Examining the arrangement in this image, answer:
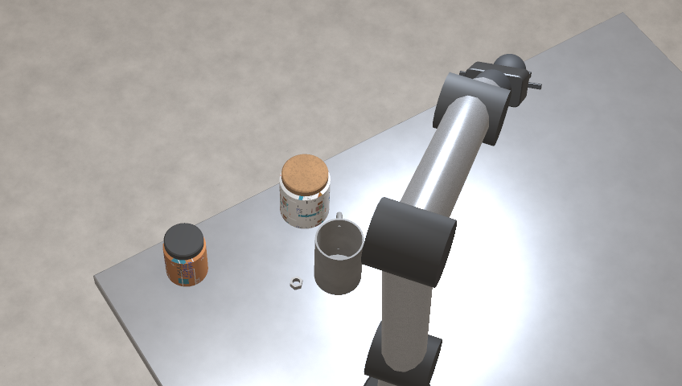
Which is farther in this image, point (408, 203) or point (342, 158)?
point (342, 158)

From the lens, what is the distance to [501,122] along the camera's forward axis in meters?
2.037

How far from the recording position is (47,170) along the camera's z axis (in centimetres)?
321.6

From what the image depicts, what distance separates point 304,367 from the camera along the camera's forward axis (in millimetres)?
2235

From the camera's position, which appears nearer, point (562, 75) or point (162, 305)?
point (162, 305)

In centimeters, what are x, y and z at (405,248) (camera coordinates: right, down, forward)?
(7.7, 6.6, 164.2)

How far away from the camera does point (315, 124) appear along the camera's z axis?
10.875ft

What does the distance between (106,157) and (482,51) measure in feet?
3.164

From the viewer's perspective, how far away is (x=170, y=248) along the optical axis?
88.07 inches

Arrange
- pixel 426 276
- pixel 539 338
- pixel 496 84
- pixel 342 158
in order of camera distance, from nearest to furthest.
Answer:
pixel 426 276
pixel 496 84
pixel 539 338
pixel 342 158

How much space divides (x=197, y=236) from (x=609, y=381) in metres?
0.707

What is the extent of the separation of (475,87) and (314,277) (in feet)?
1.610

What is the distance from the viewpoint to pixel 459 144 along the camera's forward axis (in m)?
1.866

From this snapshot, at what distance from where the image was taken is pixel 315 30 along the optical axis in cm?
348.1

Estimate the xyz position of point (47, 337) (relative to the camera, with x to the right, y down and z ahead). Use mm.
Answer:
(-629, 310, 2973)

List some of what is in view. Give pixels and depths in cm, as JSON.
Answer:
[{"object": "jar", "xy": [305, 191], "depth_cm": 229.1}]

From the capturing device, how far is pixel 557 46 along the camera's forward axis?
8.633 ft

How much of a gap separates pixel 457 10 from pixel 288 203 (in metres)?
1.350
